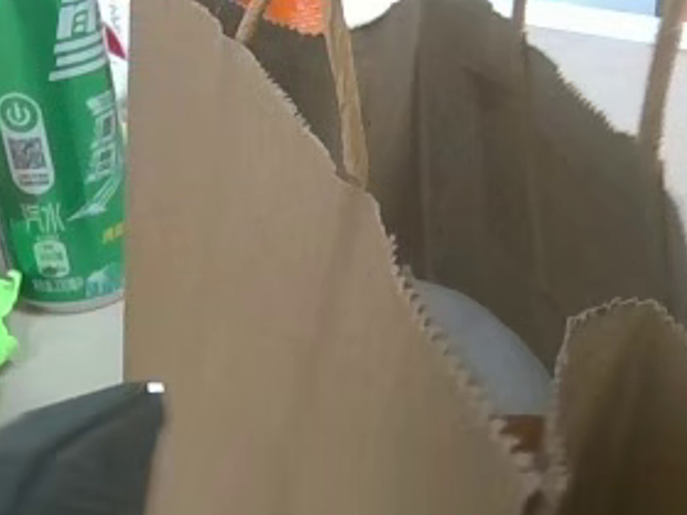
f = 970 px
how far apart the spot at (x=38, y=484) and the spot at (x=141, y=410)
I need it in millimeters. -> 21
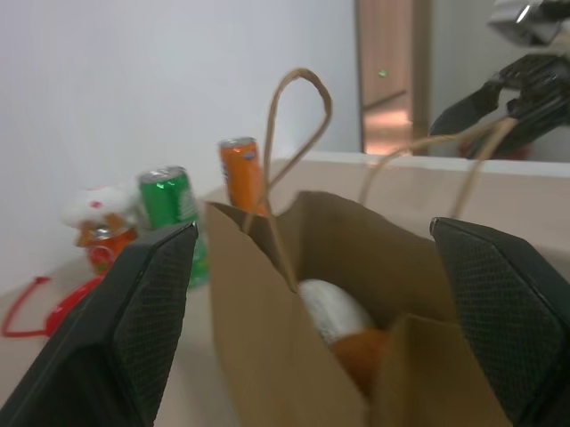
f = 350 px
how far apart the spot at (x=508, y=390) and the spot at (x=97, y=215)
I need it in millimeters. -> 440
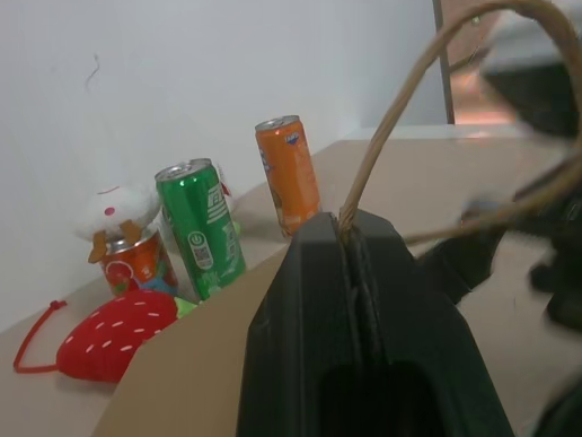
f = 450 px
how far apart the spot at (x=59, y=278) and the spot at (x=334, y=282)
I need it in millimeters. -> 569
